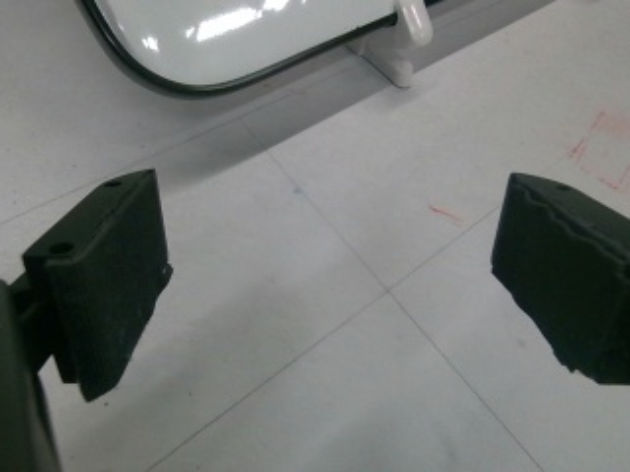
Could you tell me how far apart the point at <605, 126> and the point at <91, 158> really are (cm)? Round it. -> Best guess: 23 cm.
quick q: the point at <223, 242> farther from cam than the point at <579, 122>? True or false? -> false
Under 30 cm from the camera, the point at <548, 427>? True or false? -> true
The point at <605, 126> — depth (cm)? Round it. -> I'd estimate 21 cm.
